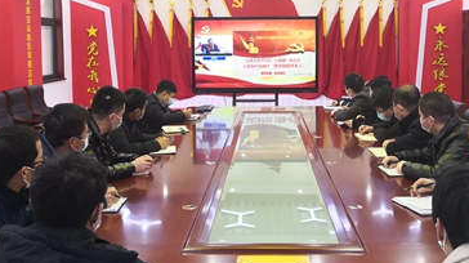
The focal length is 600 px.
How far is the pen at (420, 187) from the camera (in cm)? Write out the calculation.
Edges: (405, 188), (433, 189)
Physical size across the line of sight ≈ 14.6 cm
Size in the image = √((433 - 405)² + (189 - 188)²) = 28 px
Distance from the camera = focal length × physical size / size in the image = 600 × 14.6 / 28 = 312.9 cm
